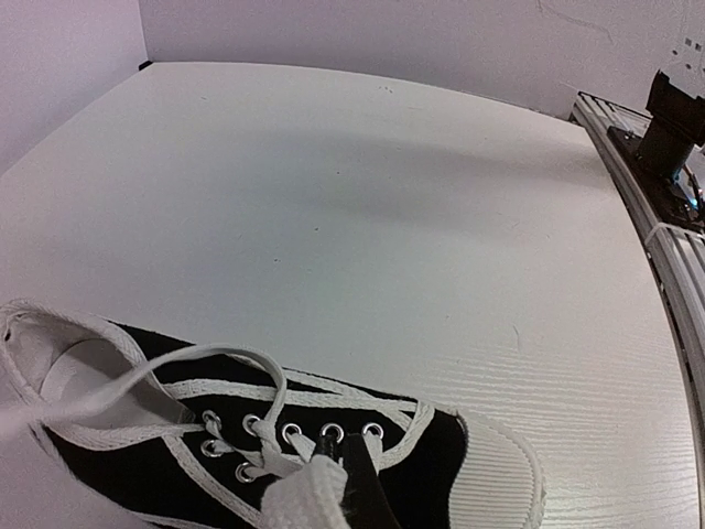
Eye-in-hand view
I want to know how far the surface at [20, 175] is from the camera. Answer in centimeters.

Somewhere near 31.8 centimeters.

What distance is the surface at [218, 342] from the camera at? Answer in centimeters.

I'd estimate 20.5 centimeters.

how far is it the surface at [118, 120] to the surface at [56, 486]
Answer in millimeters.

My estimate is 416 millimeters.

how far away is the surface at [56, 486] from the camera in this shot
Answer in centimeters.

13.3 centimeters.

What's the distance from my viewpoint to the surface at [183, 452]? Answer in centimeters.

I'd estimate 10.6 centimeters.

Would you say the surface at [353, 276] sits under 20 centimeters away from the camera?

no

